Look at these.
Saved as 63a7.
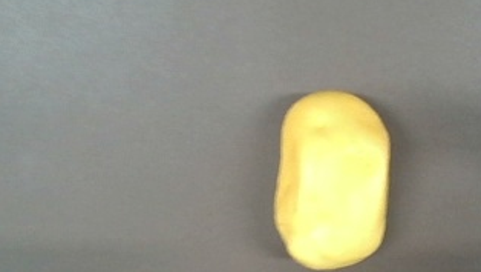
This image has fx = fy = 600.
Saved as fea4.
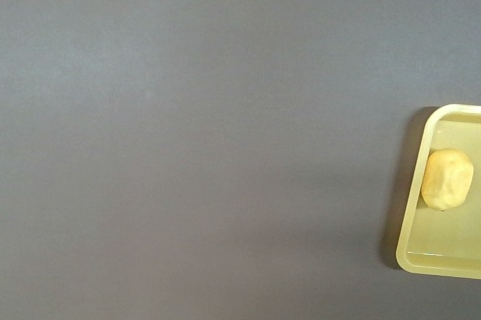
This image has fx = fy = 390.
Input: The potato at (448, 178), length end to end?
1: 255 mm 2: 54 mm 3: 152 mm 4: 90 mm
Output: 4: 90 mm
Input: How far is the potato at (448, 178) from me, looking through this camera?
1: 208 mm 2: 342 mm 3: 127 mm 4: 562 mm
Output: 4: 562 mm
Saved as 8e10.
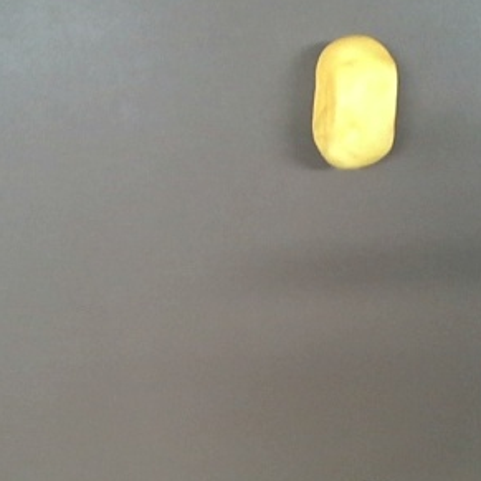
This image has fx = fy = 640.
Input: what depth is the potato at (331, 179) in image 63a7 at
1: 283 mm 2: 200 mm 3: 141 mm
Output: 1: 283 mm
